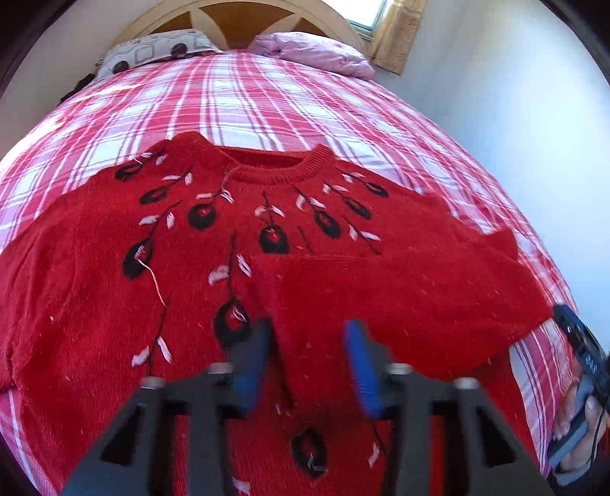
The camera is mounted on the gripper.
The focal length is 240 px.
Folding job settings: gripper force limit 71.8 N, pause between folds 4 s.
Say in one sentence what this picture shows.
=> Your gripper is positioned over a partly folded red sweater laid out on a bed.
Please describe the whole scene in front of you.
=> A red knit sweater with dark and pale decorations lies on a plaid-covered bed, with one sleeve folded across its front. Two pillows rest near a curved headboard, and part of a window and curtain shows behind. Your gripper's blurry dark fingers with blue tips are in the foreground, and a hand holding a dark blue device is at the right edge.
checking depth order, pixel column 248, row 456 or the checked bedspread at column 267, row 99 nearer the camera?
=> Pixel column 248, row 456.
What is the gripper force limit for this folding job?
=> 71.8 N
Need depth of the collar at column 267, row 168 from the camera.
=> 20.2 centimetres.
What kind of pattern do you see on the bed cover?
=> It has a plaid pattern of crossing red, pink and white stripes.
